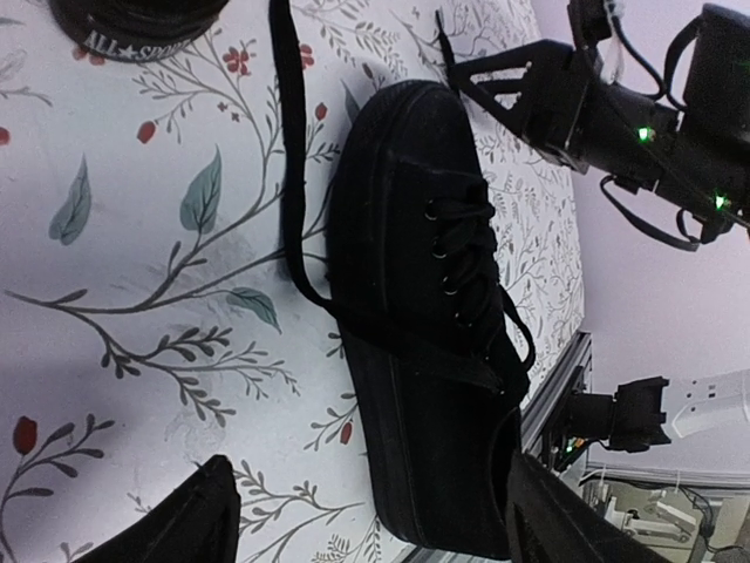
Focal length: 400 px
The estimated depth of the shoe at (x=420, y=305) from the camera is 163 mm.
The move that takes the tool tip to the floral cloth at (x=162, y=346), in its own frame, is 67 mm to the left, 18 mm up and 31 mm forward.
The lateral move that lines the hand up with the shoe at (x=420, y=305) is 19 mm to the right.
